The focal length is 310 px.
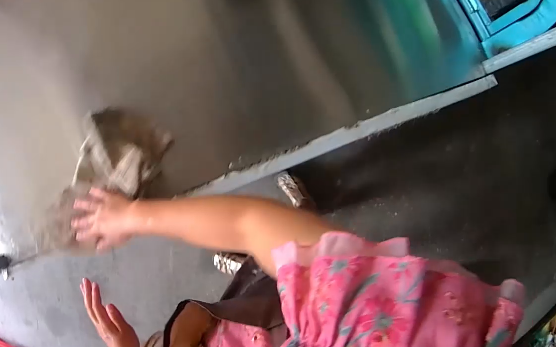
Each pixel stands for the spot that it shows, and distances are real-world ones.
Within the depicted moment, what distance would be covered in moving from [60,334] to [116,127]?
144.3 cm

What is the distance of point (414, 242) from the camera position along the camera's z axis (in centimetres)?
138.4

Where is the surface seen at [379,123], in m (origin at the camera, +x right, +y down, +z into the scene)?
(0.188, -0.092, 0.542)

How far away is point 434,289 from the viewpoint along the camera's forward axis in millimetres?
149

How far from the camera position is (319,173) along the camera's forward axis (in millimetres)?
1318

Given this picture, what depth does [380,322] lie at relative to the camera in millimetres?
144

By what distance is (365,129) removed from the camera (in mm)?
543

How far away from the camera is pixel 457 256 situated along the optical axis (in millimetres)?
1295

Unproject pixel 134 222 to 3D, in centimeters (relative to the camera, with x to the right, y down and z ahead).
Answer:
(-20.8, 7.1, 41.3)

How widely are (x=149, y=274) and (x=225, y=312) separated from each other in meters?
1.147

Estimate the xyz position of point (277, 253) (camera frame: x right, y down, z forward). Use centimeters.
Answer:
(0.1, 6.0, 22.8)

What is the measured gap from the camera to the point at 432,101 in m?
0.555

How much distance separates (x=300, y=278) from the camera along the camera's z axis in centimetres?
19.7

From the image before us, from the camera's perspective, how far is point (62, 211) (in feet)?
1.528
